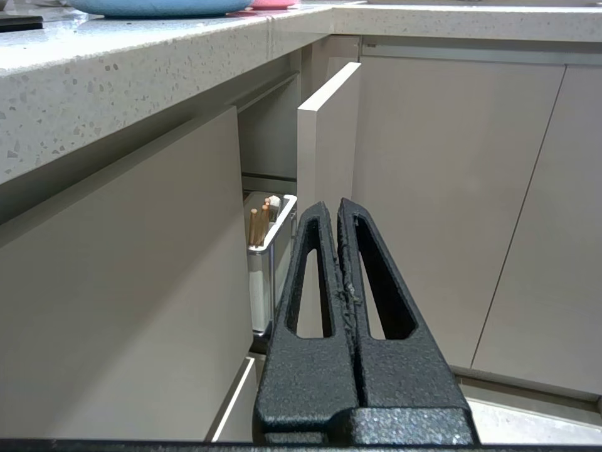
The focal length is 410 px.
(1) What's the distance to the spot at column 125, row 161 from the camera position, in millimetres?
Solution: roughly 260 mm
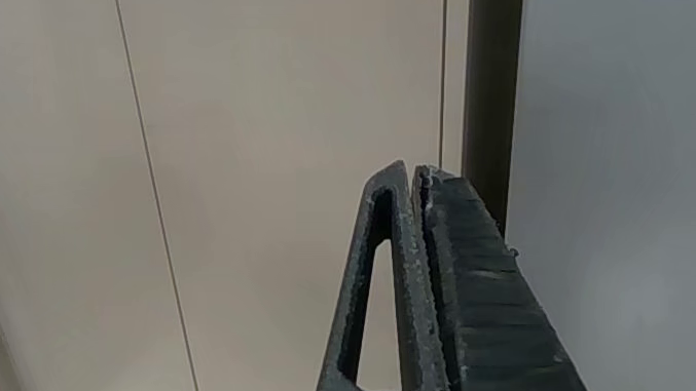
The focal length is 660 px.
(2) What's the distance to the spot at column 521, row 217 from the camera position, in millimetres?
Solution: roughly 500 mm
